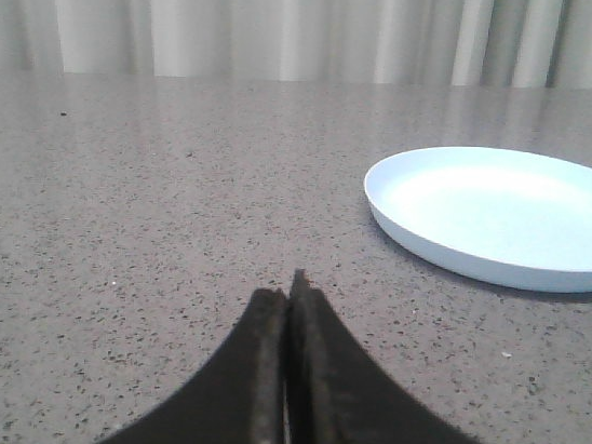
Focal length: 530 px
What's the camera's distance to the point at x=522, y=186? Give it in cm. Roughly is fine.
Approx. 41 cm

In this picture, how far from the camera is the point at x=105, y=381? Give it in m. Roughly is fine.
Approx. 0.21 m

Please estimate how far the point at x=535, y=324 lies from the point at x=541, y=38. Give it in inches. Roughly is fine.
Approx. 23 in

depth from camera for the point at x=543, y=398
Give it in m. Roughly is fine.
Approx. 0.21 m

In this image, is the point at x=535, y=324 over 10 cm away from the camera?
Yes

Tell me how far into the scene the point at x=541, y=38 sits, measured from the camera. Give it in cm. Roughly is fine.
Approx. 72 cm

